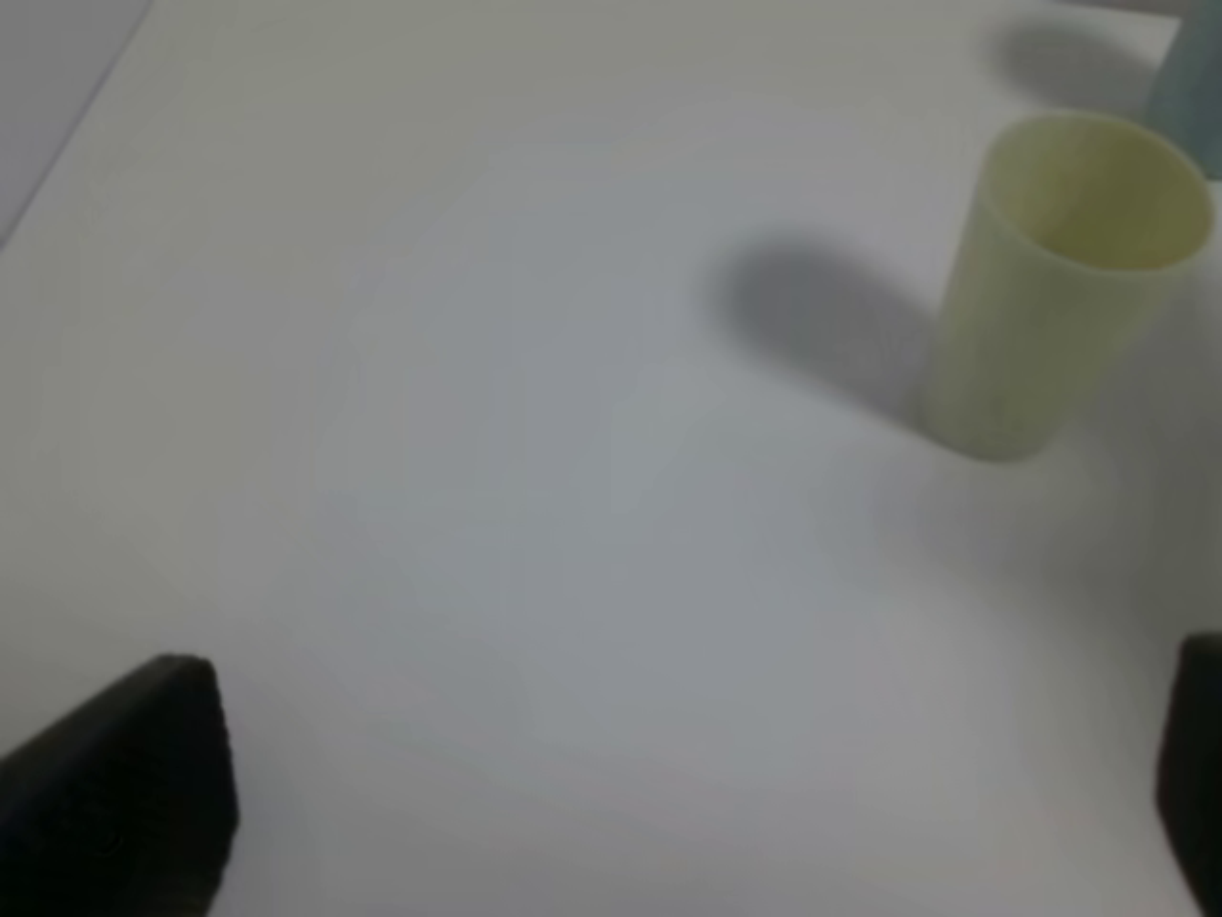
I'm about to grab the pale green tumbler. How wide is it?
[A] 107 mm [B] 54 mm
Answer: B
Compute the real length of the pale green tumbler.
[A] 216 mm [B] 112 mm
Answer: B
